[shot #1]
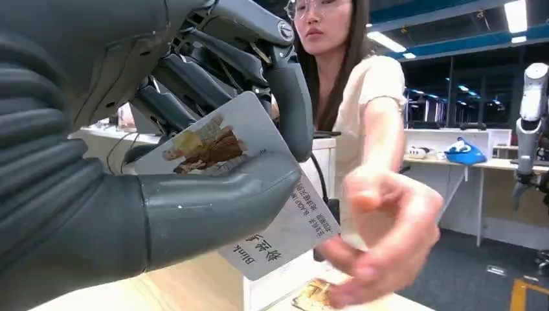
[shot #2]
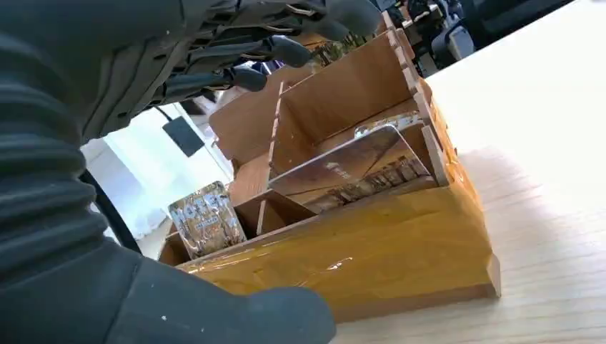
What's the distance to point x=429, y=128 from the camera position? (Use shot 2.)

142 mm

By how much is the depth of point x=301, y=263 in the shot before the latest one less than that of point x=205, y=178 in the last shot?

121 mm

